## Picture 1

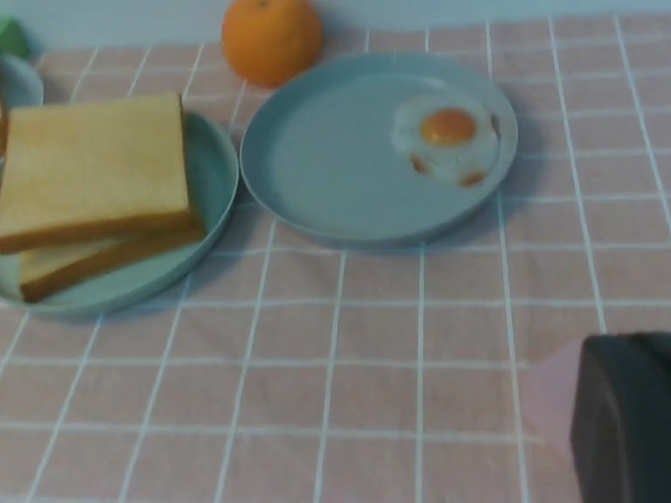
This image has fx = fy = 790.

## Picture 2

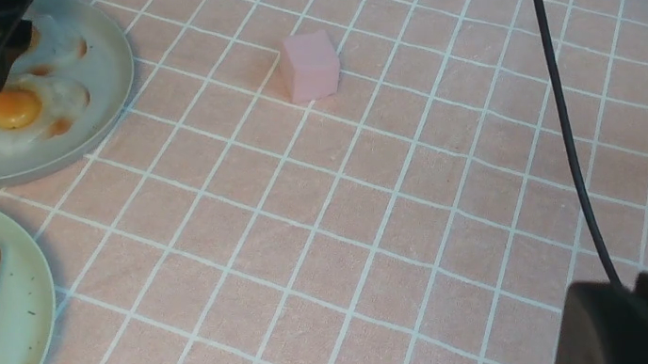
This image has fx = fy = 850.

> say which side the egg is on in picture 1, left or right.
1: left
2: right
2: right
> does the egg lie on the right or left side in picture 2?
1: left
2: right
1: left
